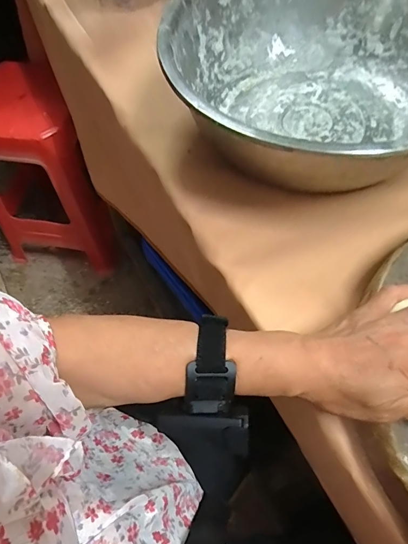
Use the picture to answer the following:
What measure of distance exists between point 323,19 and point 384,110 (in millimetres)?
148

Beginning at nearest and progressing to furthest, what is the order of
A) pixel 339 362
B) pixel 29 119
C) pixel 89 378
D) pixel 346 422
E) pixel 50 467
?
pixel 50 467, pixel 89 378, pixel 339 362, pixel 346 422, pixel 29 119

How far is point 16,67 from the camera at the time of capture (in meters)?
1.01

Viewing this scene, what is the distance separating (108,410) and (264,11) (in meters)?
0.55

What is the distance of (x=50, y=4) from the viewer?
2.204 feet

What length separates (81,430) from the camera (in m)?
0.23

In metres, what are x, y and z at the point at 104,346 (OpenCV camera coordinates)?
(-0.071, 0.055, 0.242)

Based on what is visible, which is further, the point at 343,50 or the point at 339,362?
the point at 343,50

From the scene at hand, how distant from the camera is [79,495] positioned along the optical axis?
9.34 inches

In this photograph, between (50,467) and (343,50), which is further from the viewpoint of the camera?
(343,50)

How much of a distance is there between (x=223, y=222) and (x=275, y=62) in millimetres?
283

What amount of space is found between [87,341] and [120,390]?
0.04 m

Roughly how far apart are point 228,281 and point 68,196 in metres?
0.78

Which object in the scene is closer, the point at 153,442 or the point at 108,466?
the point at 108,466

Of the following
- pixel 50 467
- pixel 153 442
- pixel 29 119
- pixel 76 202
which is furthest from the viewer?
pixel 76 202

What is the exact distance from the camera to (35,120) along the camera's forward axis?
2.884ft

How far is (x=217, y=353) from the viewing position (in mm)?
259

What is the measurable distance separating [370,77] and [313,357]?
43.6 centimetres

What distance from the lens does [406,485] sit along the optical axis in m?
0.24

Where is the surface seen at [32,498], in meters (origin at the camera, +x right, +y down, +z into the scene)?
(-0.083, 0.111, 0.151)

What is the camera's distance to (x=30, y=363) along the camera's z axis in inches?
7.78

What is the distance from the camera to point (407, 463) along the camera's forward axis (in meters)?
0.25

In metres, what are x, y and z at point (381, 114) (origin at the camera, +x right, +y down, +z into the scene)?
(0.211, -0.180, 0.514)
